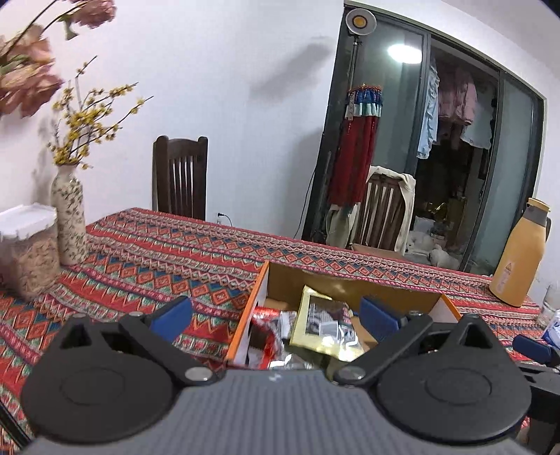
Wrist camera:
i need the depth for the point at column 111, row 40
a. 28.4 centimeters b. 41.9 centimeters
b
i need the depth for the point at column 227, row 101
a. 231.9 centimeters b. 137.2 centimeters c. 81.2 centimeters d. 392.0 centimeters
b
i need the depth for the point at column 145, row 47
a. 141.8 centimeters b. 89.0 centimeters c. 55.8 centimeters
c
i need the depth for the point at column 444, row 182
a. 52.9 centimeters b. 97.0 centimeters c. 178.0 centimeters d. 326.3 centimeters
d
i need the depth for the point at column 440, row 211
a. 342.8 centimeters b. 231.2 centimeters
a
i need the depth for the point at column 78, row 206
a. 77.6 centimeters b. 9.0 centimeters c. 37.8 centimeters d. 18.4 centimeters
c
